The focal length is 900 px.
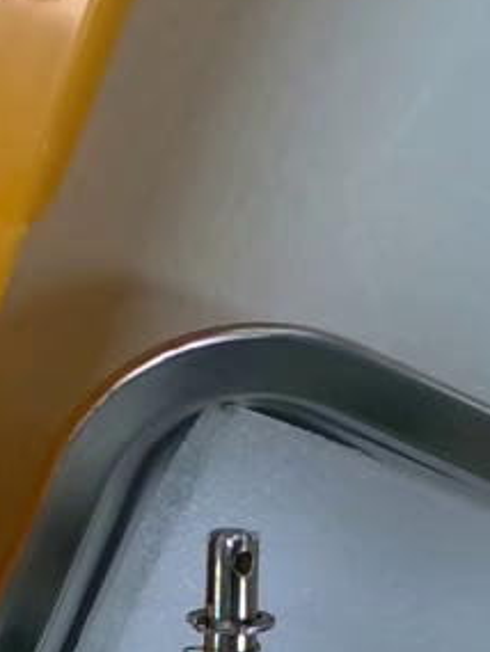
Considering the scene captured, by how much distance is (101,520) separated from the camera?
0.158 m

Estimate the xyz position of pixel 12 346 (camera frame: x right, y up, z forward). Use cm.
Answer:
(-4.6, -0.4, 17.7)

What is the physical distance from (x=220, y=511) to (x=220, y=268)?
49mm

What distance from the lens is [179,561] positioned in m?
0.182

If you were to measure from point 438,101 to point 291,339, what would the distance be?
59 millimetres

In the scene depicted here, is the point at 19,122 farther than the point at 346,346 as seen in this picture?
No

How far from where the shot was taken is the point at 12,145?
106 mm

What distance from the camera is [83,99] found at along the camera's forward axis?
110 millimetres

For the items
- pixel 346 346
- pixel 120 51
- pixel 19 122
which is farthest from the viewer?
pixel 120 51

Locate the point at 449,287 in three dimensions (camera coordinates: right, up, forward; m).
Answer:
(0.041, 0.007, 0.181)

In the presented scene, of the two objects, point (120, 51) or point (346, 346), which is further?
point (120, 51)

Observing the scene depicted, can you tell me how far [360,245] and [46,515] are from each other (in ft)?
0.259

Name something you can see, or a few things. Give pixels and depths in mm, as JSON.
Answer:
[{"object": "metal tray", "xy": [390, 396], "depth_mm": 151}]

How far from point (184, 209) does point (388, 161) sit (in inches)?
1.58

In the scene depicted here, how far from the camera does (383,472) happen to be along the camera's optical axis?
7.14 inches

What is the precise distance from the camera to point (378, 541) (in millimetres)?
183

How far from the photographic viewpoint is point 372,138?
0.578 ft

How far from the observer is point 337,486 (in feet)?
0.594
